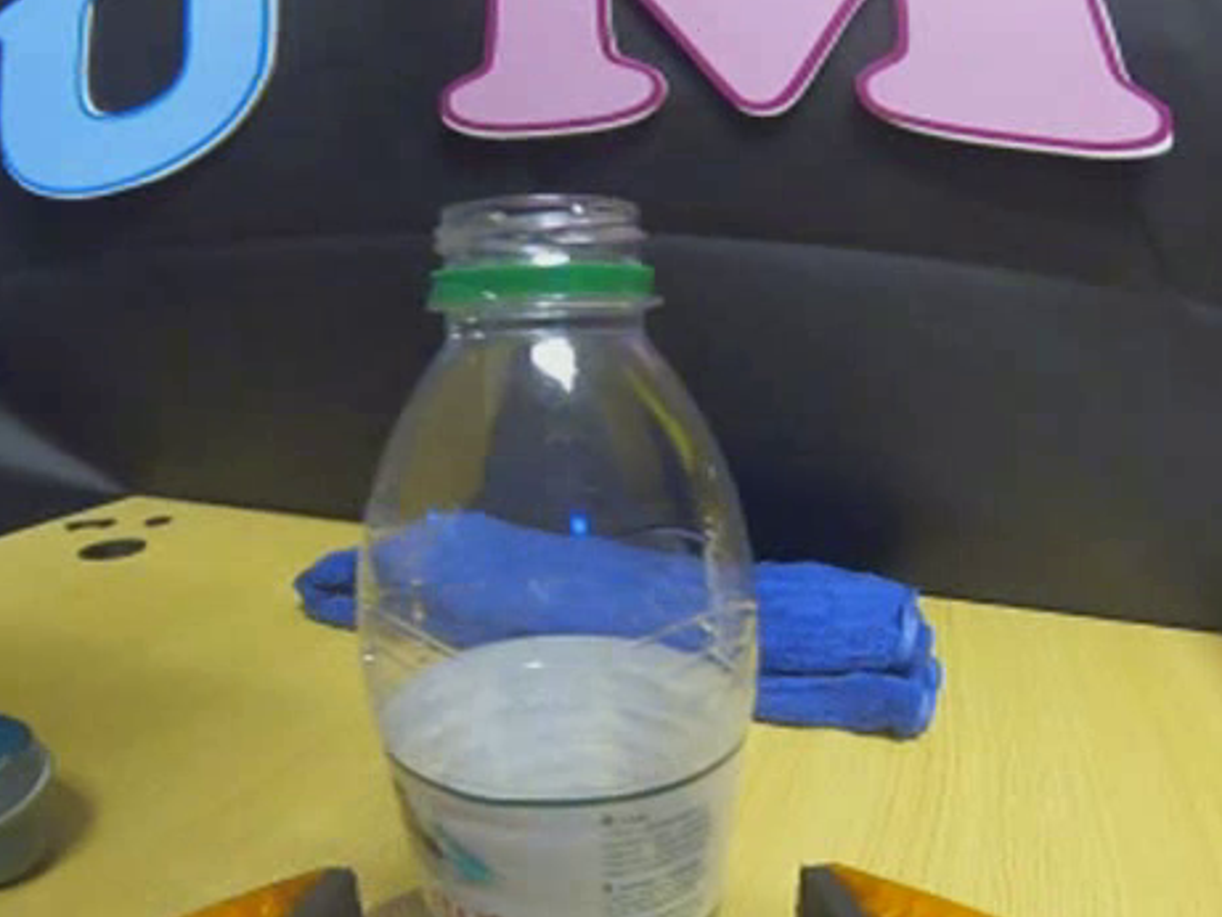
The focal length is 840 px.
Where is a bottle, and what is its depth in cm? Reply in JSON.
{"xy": [552, 544], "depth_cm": 12.1}
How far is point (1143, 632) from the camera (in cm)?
42.8
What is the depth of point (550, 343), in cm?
11.9
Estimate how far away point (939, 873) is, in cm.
25.1
